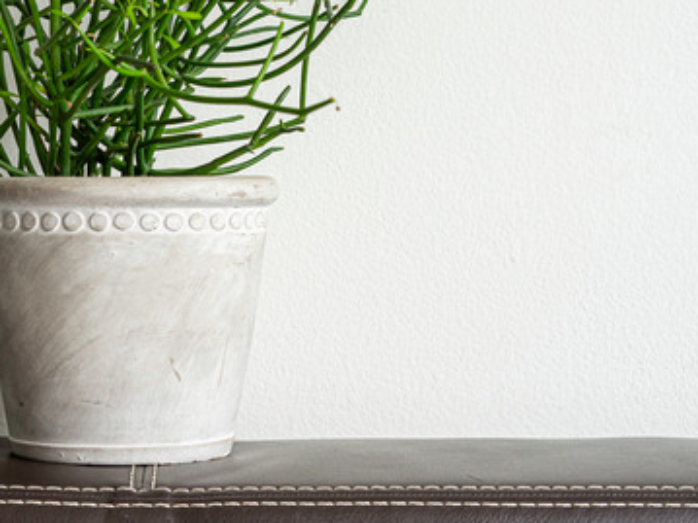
- how long is the thing, the pot base
- 4.1 in
- From the camera, how far is the pot rim?
- 32.8 in
- Please compute the straight-line distance between the pot base located at (125, 452) and the pot rim located at (123, 191).
- 4.9 in
- From where this photo was taken, how far away is the flower pot located at (123, 310)?
- 32.9 in
